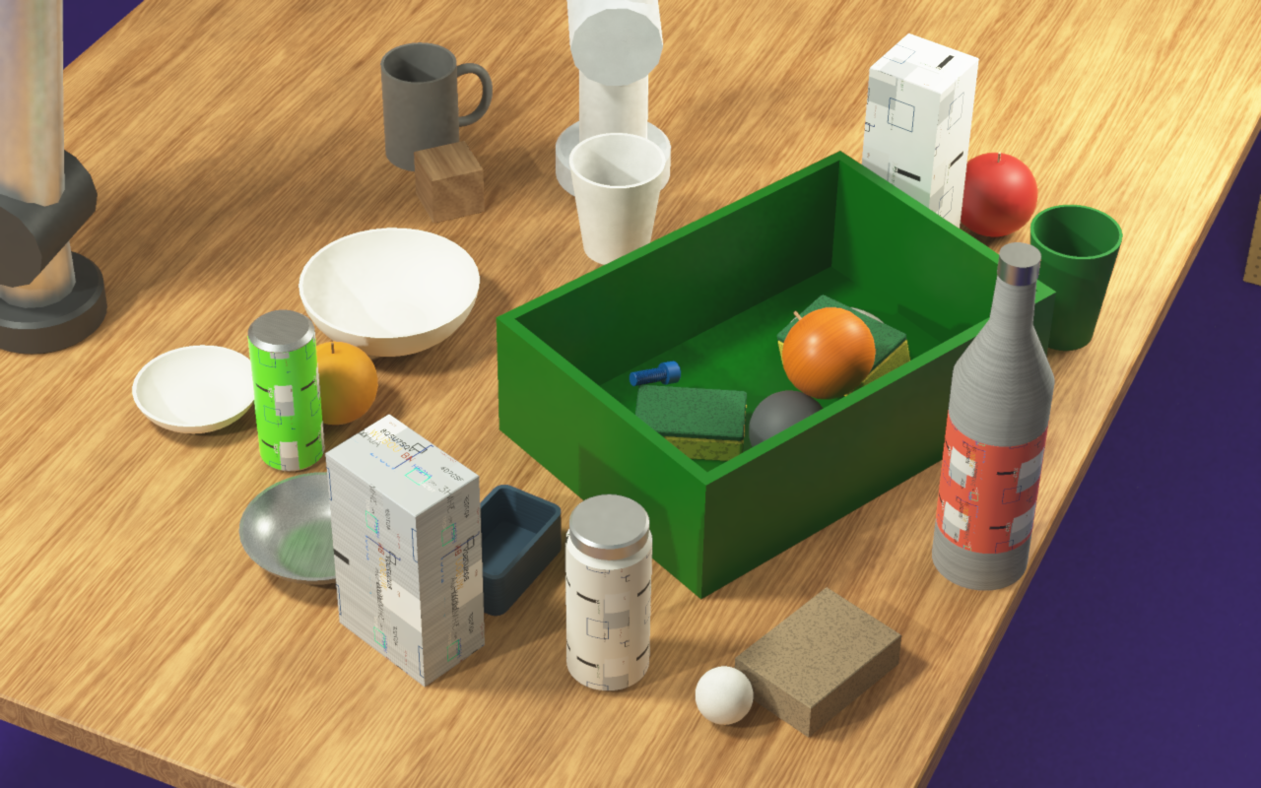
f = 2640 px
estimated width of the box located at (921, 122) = 10 cm
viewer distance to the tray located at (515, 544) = 210 cm
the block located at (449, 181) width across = 7 cm
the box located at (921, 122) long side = 13 cm
